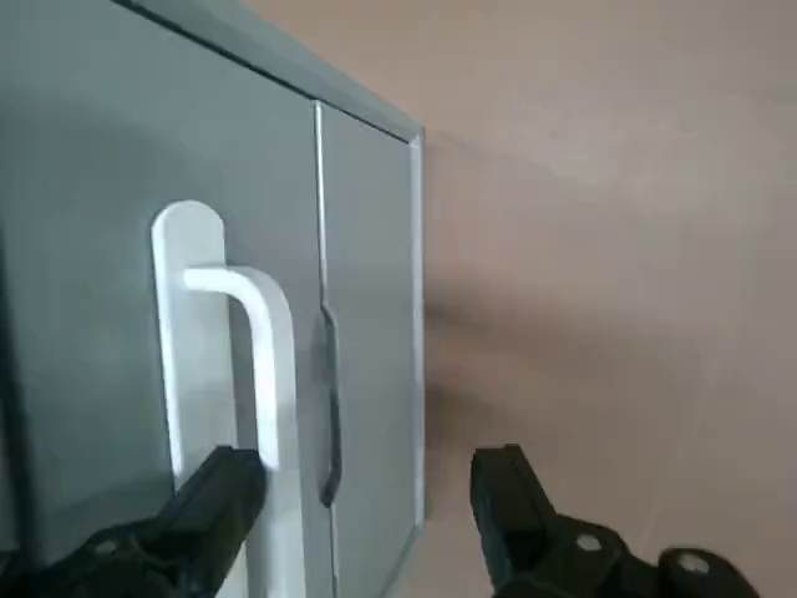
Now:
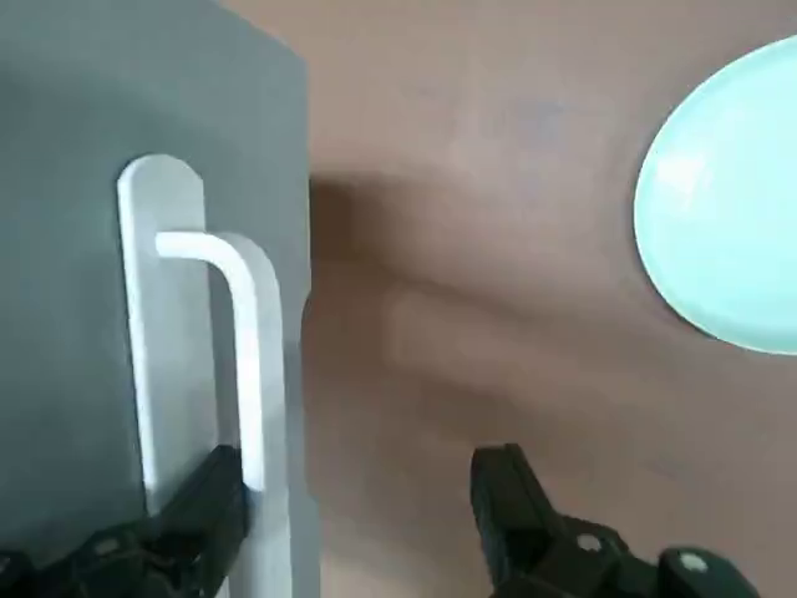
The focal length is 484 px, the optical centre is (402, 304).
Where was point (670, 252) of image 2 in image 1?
out of view
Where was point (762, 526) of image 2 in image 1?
out of view
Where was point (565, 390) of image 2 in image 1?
out of view
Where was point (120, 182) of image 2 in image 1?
moved
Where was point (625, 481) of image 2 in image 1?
out of view
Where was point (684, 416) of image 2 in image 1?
out of view
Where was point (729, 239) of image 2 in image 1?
out of view
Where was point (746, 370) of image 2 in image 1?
out of view
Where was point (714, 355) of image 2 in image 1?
out of view
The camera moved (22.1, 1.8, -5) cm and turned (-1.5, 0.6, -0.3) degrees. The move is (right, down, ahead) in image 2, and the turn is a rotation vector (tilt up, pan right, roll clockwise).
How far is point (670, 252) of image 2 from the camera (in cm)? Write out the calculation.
Match in image 1: out of view, so can't triangulate
Estimated depth: about 31.7 cm
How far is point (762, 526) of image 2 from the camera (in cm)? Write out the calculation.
Match in image 1: out of view, so can't triangulate
Estimated depth: about 33.1 cm
